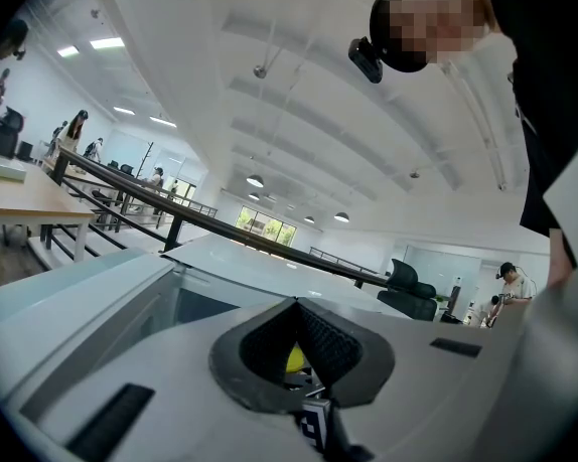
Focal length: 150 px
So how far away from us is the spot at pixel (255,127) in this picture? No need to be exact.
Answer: Approx. 3.8 m
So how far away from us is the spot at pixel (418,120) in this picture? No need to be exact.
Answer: Approx. 1.7 m
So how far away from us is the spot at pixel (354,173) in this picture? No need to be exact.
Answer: Approx. 4.2 m
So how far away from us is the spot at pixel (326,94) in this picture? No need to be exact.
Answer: Approx. 2.2 m
